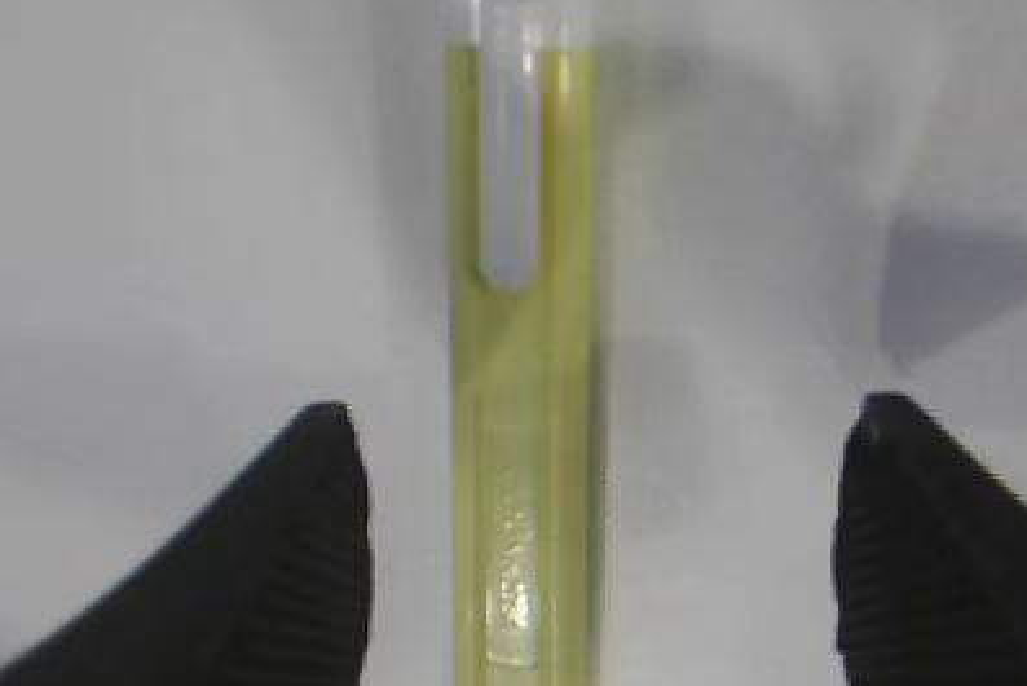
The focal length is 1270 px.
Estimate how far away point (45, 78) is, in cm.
14.9
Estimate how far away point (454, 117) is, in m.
0.14
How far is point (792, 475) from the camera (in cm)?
14.4
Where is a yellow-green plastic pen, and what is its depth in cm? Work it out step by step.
Pixel: (526, 449)
Edge pixels: (454, 379), (593, 379)
Apparent size = 593 - 454 = 139 px
Real size ≈ 1.6 cm
Distance = focal length · real size / apparent size = 1270 · 1.6 / 139 = 14.6 cm
